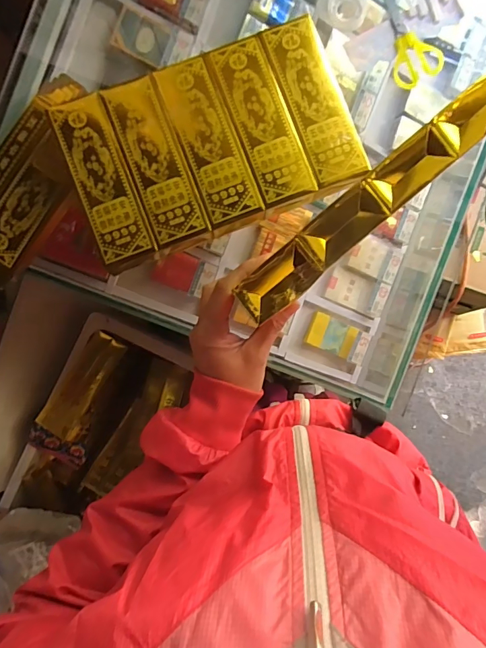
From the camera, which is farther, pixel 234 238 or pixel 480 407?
pixel 480 407

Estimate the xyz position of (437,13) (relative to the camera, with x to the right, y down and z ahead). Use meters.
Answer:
(0.235, -0.372, 0.510)

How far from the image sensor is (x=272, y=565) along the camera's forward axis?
0.688ft

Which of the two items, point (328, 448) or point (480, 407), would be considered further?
point (480, 407)

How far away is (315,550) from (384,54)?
1.815 feet

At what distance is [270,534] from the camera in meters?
0.228

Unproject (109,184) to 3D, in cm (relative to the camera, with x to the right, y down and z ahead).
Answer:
(-15.2, -15.9, 48.7)

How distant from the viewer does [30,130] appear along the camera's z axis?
52.8 centimetres

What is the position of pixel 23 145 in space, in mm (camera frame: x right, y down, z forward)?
(-266, -216, 527)

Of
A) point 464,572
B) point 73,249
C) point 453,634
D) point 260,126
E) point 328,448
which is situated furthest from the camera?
point 73,249

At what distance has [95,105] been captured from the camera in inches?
19.33

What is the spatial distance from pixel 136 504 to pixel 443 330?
0.783 m

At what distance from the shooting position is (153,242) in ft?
1.576

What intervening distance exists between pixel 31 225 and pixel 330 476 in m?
0.469

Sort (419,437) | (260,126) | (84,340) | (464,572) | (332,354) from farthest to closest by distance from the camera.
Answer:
(419,437) → (84,340) → (332,354) → (260,126) → (464,572)

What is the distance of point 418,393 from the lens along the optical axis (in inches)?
50.67

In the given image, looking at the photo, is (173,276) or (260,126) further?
(173,276)

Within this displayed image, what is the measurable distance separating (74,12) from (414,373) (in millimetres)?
1176

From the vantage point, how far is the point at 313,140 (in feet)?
1.578

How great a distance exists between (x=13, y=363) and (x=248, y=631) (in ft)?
2.743

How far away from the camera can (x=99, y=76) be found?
23.92 inches

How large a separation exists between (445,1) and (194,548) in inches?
25.32

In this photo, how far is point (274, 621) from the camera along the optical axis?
18.3 centimetres
